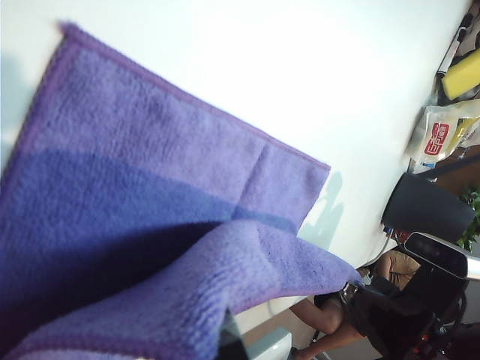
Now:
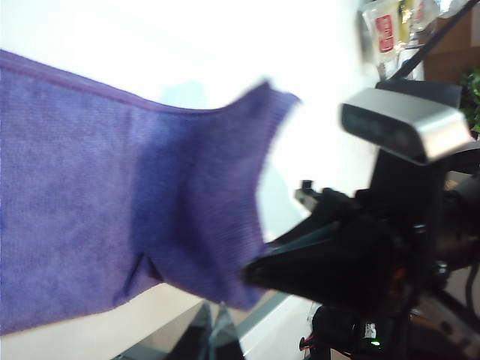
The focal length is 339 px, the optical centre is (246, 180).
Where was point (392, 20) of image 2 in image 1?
[449, 131]
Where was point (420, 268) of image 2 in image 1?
out of view
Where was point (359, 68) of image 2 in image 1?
[400, 157]
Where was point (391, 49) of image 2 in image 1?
[435, 154]
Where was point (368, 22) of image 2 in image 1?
[427, 123]
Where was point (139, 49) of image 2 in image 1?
[277, 110]
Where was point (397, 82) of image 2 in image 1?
[422, 181]
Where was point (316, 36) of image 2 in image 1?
[388, 123]
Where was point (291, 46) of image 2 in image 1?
[369, 128]
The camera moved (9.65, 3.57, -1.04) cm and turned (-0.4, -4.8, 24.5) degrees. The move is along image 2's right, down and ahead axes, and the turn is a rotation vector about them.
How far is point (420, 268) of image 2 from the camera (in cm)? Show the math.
In image 1: out of view, so can't triangulate
Depth ≈ 19.0 cm
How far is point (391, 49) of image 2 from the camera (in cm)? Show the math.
In image 1: (435, 154)
Lens distortion: small
Without the rotation = (435, 154) rotated by (0.4, 4.8, -24.5) degrees = (443, 64)
Shift in x = 443 − 391 = 52 px
Pixels from centre = 443 − 246 = 197 px
Depth = (focal length × move right − pixels from centre × move ahead) / shift = (339 × 9.65 − 197 × (-1.04)) / 52 = (3271.35 − (-204.88)) / 52 = 3476.23 / 52 = 66.9 cm
